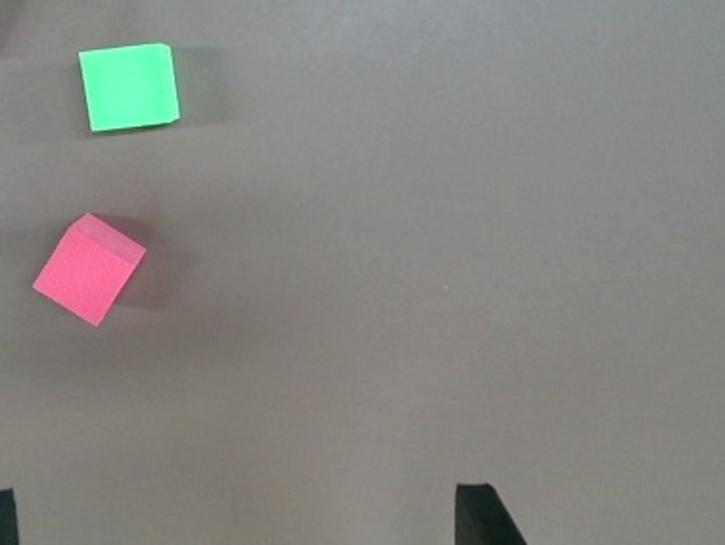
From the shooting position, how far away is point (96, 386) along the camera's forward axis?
653 mm

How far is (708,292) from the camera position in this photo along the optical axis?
2.286 feet

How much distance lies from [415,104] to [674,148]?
228mm

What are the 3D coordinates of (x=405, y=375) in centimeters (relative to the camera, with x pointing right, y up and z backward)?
(3.7, -9.2, -68.4)

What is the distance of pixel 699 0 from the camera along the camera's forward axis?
2.066 feet

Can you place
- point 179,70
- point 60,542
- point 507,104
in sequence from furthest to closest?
point 60,542 → point 507,104 → point 179,70

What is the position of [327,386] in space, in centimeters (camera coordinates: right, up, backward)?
(-3.4, -10.2, -67.8)

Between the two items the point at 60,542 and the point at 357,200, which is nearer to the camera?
the point at 357,200

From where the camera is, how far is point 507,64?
624mm

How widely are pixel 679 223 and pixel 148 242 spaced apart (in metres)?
0.464

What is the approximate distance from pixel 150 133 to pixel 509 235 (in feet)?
1.051

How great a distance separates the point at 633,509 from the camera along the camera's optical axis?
74.6 cm

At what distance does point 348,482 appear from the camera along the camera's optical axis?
0.705 meters

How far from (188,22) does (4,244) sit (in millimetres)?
248

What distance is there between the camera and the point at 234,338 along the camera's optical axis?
65.6 cm

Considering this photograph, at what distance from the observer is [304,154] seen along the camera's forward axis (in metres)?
0.623

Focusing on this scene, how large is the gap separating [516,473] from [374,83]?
384mm

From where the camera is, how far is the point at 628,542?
0.754 meters

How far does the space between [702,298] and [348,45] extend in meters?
0.389

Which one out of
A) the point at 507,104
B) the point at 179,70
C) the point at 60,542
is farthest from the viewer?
the point at 60,542

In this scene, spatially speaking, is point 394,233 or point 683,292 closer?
point 394,233

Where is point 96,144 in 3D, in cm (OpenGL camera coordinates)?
(-22.4, 10.7, -60.0)
